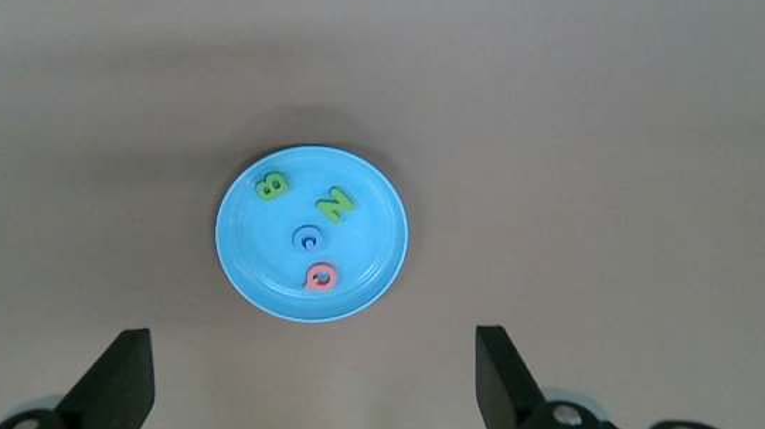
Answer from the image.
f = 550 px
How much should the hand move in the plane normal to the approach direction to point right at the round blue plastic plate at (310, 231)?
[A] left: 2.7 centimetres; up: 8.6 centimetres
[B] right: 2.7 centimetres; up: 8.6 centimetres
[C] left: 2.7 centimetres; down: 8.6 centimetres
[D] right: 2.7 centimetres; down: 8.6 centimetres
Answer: C
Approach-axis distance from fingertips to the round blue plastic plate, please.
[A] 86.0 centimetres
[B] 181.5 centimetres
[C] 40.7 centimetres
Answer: C
